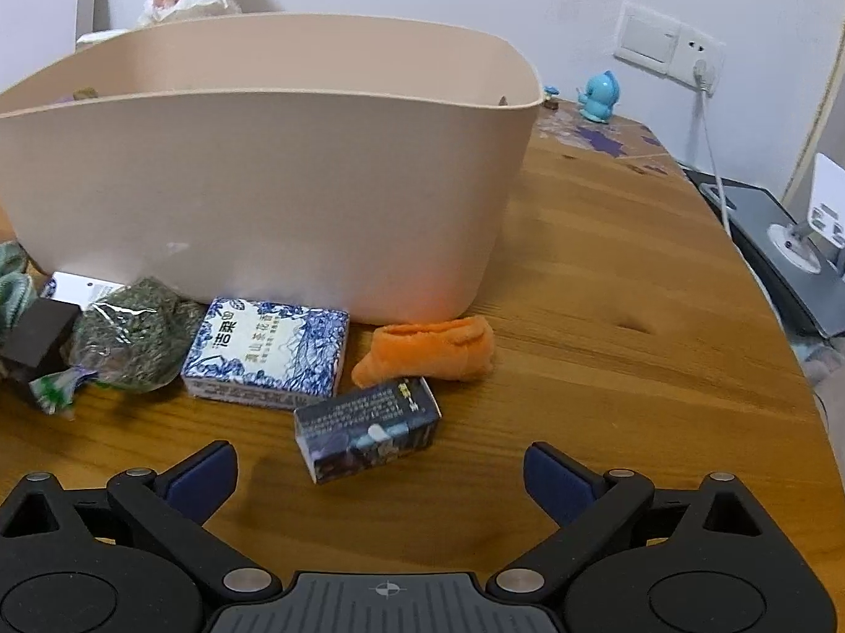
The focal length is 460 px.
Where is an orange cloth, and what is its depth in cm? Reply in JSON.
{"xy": [450, 350], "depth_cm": 18.0}
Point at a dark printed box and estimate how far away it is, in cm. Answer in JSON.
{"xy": [357, 431], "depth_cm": 16.0}
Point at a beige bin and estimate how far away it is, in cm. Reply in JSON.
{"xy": [326, 161], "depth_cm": 14.8}
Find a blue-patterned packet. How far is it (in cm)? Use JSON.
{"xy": [253, 353], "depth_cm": 18.0}
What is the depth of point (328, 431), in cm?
15.9
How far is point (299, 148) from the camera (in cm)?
14.4
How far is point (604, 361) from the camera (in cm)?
22.4
